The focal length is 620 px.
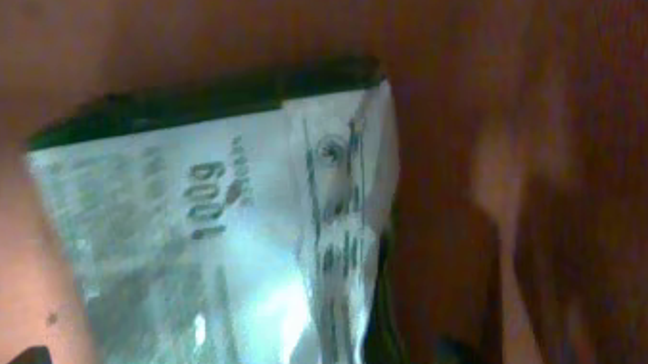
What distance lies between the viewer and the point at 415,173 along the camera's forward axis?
123 mm

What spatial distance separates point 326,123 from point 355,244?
0.061ft

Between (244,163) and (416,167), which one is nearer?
(244,163)

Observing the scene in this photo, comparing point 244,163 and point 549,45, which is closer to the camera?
point 244,163

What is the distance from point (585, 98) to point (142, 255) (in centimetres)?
8.6

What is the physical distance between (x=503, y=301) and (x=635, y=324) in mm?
28

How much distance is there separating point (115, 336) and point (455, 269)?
0.069 meters

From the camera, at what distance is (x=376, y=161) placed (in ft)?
0.303

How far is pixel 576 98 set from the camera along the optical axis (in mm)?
123

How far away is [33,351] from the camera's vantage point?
0.085 meters

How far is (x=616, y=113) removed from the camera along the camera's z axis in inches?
4.91

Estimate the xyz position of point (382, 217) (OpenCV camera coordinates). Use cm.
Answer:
(0.8, 0.5, 9.6)

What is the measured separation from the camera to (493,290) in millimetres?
132

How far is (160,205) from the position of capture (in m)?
0.087

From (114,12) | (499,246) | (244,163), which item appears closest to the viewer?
(244,163)

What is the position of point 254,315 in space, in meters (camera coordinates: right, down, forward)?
(-0.011, 0.020, 0.093)

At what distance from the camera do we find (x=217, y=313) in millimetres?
92

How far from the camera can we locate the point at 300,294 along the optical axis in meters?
0.093

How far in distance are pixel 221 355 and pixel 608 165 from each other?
82mm

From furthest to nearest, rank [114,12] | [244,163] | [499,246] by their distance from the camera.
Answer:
[499,246] > [114,12] > [244,163]

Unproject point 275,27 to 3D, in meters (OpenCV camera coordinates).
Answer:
(-0.009, -0.028, 0.112)

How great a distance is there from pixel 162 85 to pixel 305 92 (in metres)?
0.037
